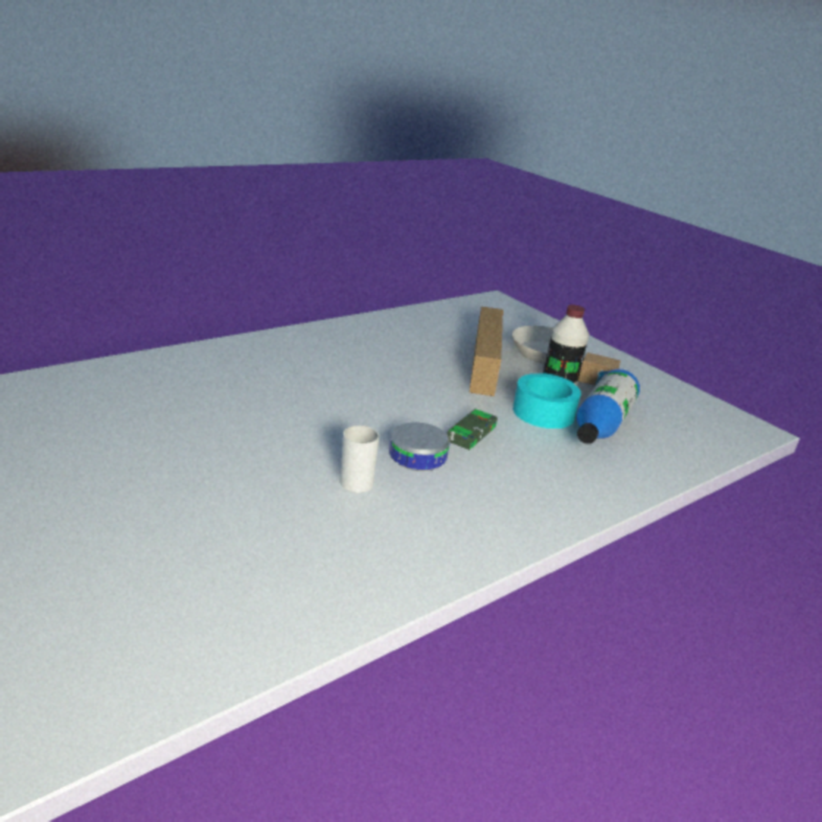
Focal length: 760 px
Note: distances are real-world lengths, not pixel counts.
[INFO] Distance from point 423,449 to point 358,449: 0.114m
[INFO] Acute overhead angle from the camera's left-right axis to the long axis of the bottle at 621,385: 62 degrees
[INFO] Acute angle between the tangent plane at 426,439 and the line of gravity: 90 degrees
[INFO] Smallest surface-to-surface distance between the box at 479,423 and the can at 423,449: 0.024m
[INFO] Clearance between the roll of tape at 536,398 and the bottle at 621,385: 0.008m
